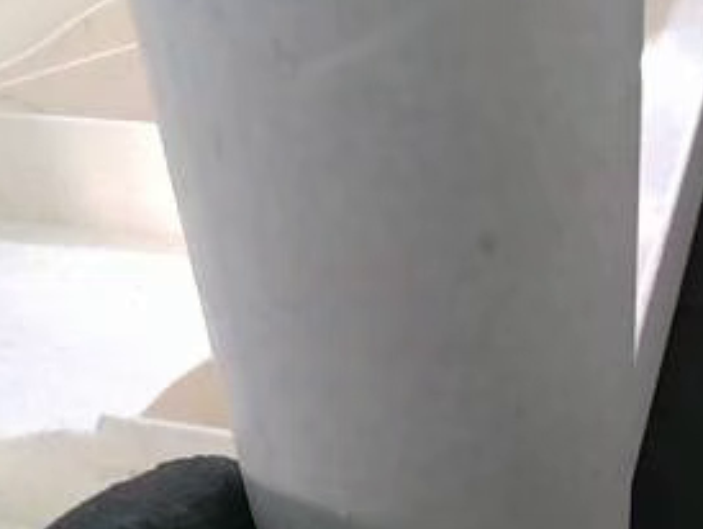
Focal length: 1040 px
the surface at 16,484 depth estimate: 16.1 centimetres
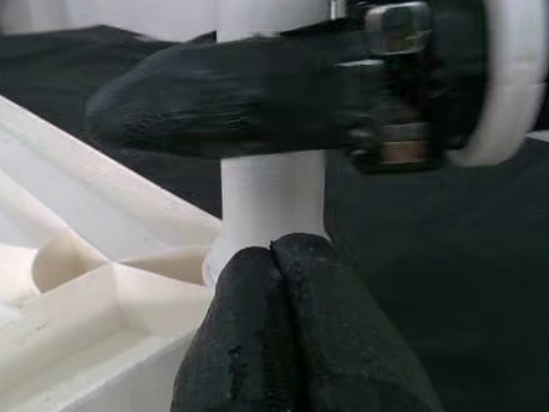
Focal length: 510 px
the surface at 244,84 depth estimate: 12.5 centimetres
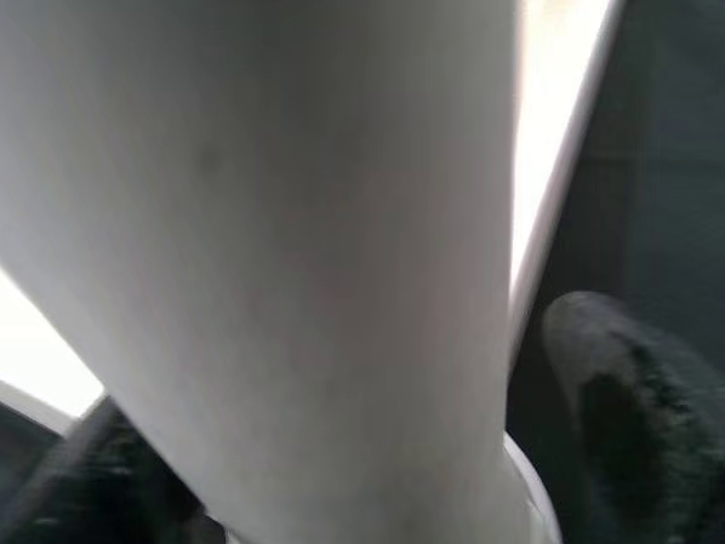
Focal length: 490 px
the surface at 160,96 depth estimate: 3.8 centimetres
